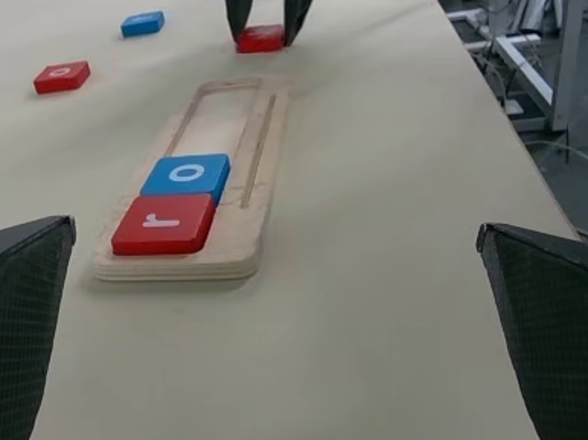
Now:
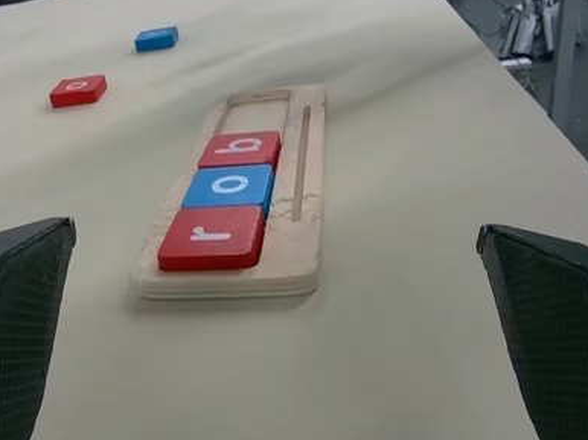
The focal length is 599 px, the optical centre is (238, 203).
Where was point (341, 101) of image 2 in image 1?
[306, 90]
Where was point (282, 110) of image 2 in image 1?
[249, 98]
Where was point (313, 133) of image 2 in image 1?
[273, 122]
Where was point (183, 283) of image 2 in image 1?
[132, 267]
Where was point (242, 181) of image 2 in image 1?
[198, 170]
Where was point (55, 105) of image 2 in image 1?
[39, 92]
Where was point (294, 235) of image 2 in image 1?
[240, 221]
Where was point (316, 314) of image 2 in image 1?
[250, 296]
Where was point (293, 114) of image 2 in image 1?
[258, 103]
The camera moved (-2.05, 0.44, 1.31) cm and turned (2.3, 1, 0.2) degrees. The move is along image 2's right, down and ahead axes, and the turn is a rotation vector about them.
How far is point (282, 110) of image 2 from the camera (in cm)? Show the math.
Match in image 1: (249, 98)
Lens distortion: small
With the camera's turn undone = (249, 98) rotated by (-2.3, -1, -0.2) degrees = (238, 123)
Disparity in x = 238 - 282 = -44 px
Pixels from centre = 238 - 238 = 0 px
Depth = (focal length * move right - pixels from centre * move ahead) / disparity = (599 * (-2.05) - 0 * 1.31) / (-44) = (-1227.95 - 0) / (-44) = -1227.95 / (-44) = 27.9 cm
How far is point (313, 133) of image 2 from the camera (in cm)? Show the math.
Match in image 1: (273, 122)
Lens distortion: small
With the camera's turn undone = (273, 122) rotated by (-2.3, -1, -0.2) degrees = (262, 146)
Disparity in x = 262 - 313 = -51 px
Pixels from centre = 262 - 238 = 24 px
Depth = (focal length * move right - pixels from centre * move ahead) / disparity = (599 * (-2.05) - 24 * 1.31) / (-51) = (-1227.95 - 31.44) / (-51) = -1259.39 / (-51) = 24.7 cm
